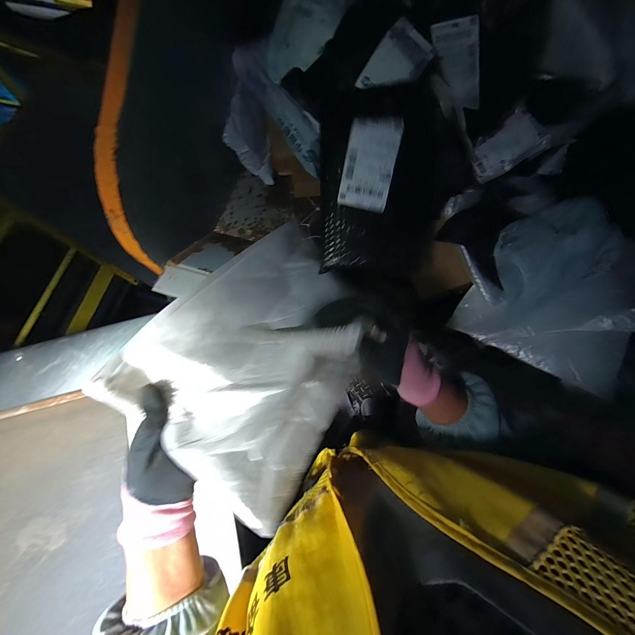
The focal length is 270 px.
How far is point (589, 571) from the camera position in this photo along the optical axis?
155 mm

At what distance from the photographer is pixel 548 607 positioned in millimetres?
149

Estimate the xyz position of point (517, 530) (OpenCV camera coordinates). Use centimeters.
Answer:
(13.5, 14.4, 18.5)

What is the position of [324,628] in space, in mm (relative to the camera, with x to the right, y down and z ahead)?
(5, 200, 177)

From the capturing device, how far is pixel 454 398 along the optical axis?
32.3 cm

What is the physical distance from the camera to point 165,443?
269 millimetres

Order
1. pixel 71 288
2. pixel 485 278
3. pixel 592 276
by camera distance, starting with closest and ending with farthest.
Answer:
1. pixel 592 276
2. pixel 485 278
3. pixel 71 288

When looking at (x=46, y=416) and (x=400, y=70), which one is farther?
(x=46, y=416)

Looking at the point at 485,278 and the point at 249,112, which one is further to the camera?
the point at 249,112

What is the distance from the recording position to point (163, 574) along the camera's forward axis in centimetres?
25.3

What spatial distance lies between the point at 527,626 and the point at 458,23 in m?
0.642

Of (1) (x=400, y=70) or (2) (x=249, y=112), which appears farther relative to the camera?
(2) (x=249, y=112)

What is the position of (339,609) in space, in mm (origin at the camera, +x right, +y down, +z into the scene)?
(14, 194, 182)

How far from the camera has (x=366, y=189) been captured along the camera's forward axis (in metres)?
0.425

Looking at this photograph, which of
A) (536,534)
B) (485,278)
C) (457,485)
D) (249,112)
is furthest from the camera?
(249,112)

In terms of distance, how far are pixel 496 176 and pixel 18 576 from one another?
1.067 metres

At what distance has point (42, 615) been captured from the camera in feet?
1.402

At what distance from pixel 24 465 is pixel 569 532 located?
30.36 inches

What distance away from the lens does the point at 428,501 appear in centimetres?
22.7

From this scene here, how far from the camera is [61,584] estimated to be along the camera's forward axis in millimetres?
438

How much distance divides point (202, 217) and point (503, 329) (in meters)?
0.751

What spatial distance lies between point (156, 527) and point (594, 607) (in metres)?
0.321

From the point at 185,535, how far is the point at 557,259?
565mm
